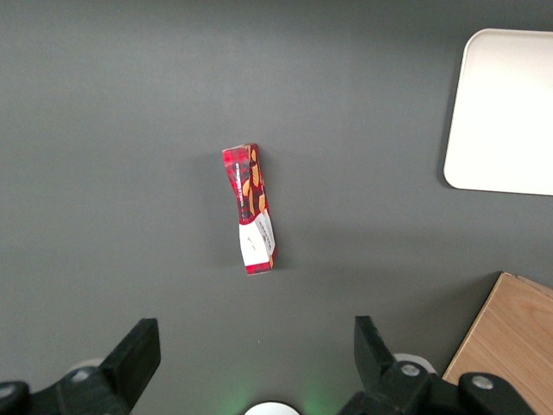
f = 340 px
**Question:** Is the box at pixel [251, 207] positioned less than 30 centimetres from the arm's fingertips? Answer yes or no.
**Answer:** No

